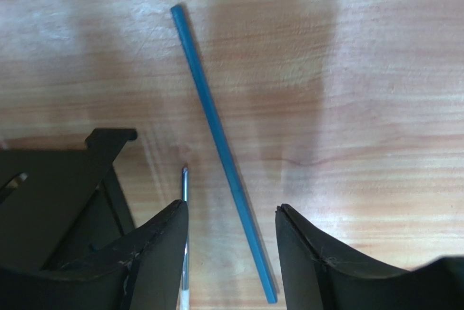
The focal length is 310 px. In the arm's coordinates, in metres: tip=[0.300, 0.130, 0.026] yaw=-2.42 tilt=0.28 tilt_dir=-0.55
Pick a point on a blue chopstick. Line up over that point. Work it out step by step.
Blue chopstick: pixel (179, 15)
Going straight down, the gripper lands at: (232, 189)
Offset right in the image ≈ -0.018 m
Offset up in the image ≈ 0.082 m
Image right, in the arm's axes = (cos(yaw), sin(yaw)) = (cos(-2.42), sin(-2.42)) = (-0.751, -0.661)
Image up, in the arm's axes = (-sin(yaw), cos(yaw)) = (0.661, -0.751)
Move = offset right × image right + offset up × image up = -0.018 × (-0.751, -0.661) + 0.082 × (0.661, -0.751) = (0.068, -0.050) m
Target = tip + move = (0.300, 0.130) + (0.068, -0.050) = (0.368, 0.080) m
Length of the move = √(0.068² + (-0.050)²) = 0.084 m
Lined up to begin with (within 0.02 m)? 0.084 ≥ 0.02, so no
